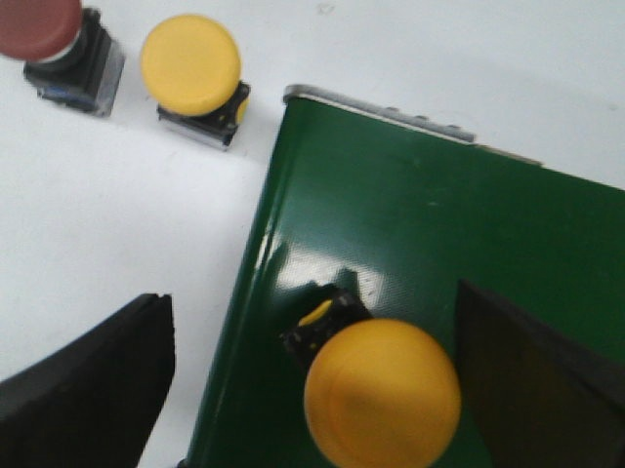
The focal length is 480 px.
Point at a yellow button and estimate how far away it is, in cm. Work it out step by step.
Pixel: (189, 54)
Edges: (141, 65), (240, 65)
Apparent size = 240 - 141 = 99 px
Real size ≈ 3.7 cm
Depth = focal length × real size / apparent size = 480 × 3.7 / 99 = 17.9 cm
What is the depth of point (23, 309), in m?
0.24
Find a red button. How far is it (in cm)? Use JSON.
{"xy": [37, 28], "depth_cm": 17.9}
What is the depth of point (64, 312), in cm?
24.3
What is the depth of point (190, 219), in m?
0.25
